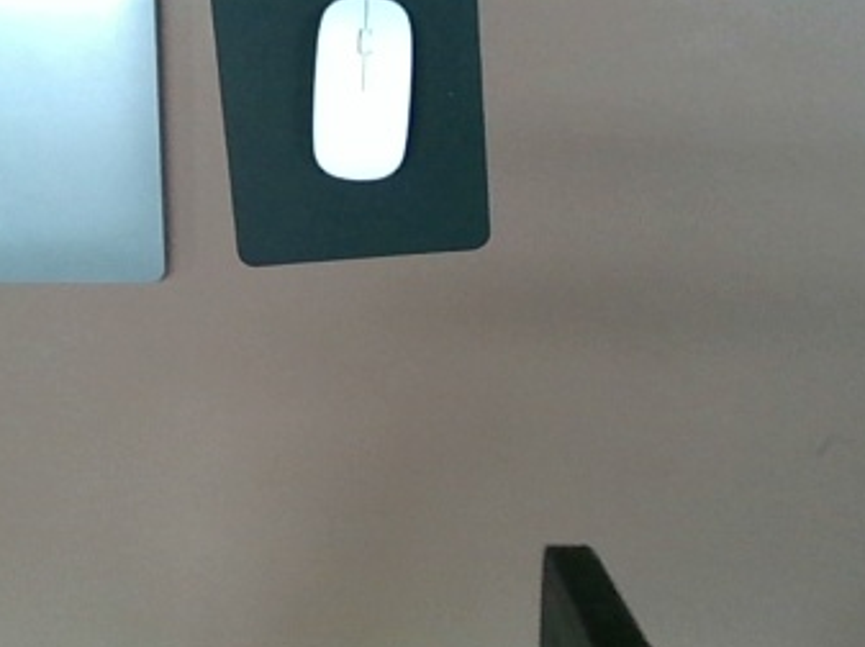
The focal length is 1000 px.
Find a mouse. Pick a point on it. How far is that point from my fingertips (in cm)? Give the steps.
Where the fingertips would meet: at (248, 597), depth ≈ 16.4 cm
Mouse: at (363, 44), depth ≈ 59.9 cm
Ahead = object depth - fingertip depth = 59.9 - 16.4 = 43.5 cm
Right of the fingertips ≈ 4.2 cm
Down from the fingertips ≈ -16.8 cm
Straight-line distance = √(ahead² + right² + down²) = √(43.5² + 4.2² + (-16.8)²) = 46.8 cm
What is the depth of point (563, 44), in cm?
61.9
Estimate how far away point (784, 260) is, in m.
0.65
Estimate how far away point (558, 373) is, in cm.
66.6
